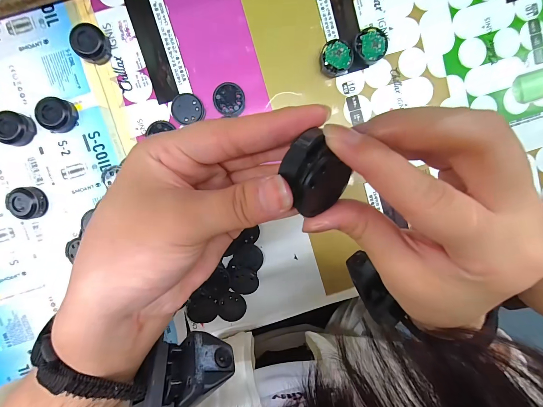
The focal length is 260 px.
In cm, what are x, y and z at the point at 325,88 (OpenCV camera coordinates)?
(5.2, -11.1, 24.9)

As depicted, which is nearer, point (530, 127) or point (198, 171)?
point (198, 171)

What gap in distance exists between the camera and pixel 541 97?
0.261 m

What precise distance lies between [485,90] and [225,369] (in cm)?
33.6

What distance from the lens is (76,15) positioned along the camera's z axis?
0.232 m

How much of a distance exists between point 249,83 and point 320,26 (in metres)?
0.085

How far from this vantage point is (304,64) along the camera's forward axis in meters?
0.246

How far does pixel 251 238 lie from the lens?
257 mm

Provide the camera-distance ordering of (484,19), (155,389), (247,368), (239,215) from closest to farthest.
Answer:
1. (239,215)
2. (155,389)
3. (247,368)
4. (484,19)

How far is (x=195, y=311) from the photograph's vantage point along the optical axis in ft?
0.844

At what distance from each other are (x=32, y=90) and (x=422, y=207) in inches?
12.93

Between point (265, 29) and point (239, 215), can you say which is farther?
point (265, 29)

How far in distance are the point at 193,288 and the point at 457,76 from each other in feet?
0.995

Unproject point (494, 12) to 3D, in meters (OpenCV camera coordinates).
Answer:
(0.217, -0.185, 0.250)

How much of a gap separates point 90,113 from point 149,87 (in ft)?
0.198

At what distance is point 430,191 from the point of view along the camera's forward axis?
3.20 inches

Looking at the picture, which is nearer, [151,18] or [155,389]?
[155,389]

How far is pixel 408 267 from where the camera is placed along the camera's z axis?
10.5 centimetres

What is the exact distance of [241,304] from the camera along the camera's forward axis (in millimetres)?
262

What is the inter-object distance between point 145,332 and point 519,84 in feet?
1.261

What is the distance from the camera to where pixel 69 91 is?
236mm

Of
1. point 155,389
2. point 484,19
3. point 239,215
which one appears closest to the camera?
point 239,215

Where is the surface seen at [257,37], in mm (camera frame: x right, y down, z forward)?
(-13, -156, 241)
